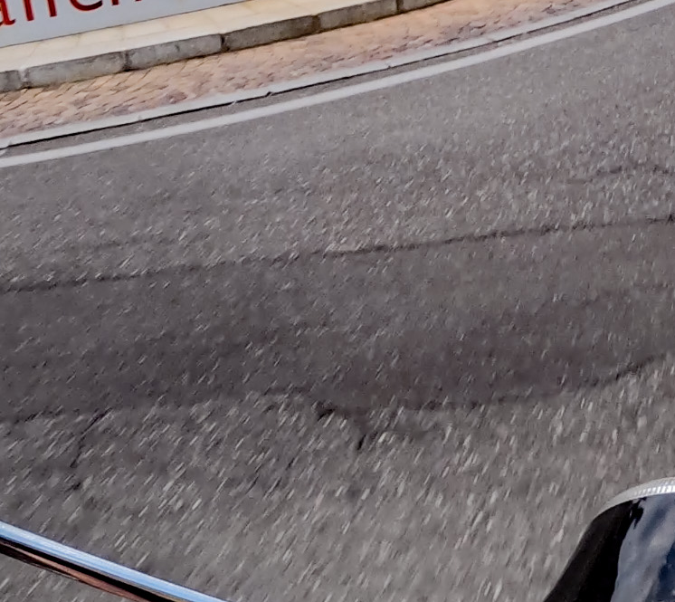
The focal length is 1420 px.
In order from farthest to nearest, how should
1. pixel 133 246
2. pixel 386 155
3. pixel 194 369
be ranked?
1. pixel 386 155
2. pixel 133 246
3. pixel 194 369

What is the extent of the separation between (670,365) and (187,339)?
1849 mm

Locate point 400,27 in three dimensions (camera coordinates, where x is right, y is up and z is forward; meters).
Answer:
(0.57, 2.49, 12.80)

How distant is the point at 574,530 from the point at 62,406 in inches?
79.4

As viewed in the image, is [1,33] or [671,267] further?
[1,33]

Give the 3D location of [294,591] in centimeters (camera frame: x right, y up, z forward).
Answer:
(-11, -73, 364)

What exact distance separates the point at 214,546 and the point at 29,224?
3.90 meters

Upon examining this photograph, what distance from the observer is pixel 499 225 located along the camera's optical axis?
21.3 feet

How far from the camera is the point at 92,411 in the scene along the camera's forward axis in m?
4.96

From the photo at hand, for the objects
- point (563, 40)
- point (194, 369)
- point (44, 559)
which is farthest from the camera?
point (563, 40)

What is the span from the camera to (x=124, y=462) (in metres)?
4.54

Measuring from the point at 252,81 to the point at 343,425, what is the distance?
6841 millimetres

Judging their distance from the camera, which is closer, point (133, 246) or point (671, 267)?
point (671, 267)

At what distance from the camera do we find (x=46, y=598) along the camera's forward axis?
3812mm

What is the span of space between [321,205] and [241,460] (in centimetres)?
286

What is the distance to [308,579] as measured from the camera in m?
3.69

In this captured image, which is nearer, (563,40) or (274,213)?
(274,213)

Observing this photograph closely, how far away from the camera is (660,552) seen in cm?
155

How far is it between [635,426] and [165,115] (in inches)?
247

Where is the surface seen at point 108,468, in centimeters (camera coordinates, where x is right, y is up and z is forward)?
(-71, -52, 451)

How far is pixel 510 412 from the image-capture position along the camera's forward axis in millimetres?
4601

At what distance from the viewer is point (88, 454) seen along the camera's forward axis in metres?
4.62

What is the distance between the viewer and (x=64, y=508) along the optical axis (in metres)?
4.28
